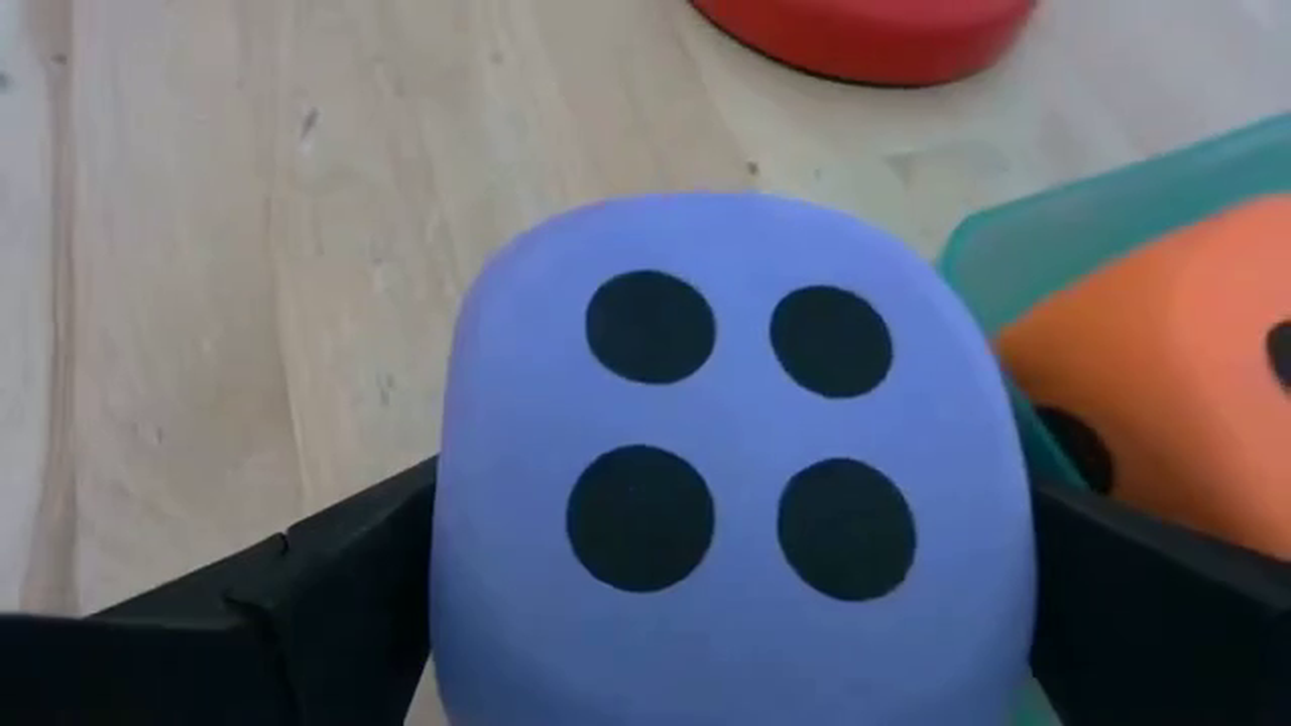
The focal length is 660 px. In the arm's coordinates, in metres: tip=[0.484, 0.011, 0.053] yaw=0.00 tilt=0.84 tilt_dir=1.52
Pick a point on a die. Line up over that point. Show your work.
Die: at (727, 474)
Where the gripper would land: (713, 479)
Gap right in the image ≈ -0.002 m
Gap up in the image ≈ -0.008 m
Image right, in the arm's axes = (cos(yaw), sin(yaw)) = (cos(0.00), sin(0.00)) = (1.000, 0.000)
Image up, in the arm's axes = (-sin(yaw), cos(yaw)) = (0.000, 1.000)
Move = gap right * image right + gap up * image up = -0.002 * (1.000, 0.000) + (-0.008) * (0.000, 1.000) = (-0.002, -0.008) m
Target = tip + move = (0.484, 0.011) + (-0.002, -0.008) = (0.482, 0.003) m
Distance to move = sqrt((-0.002)^2 + (-0.008)^2) = 0.008 m
Lined up already (within 0.02 m)? 0.008 < 0.02, so yes
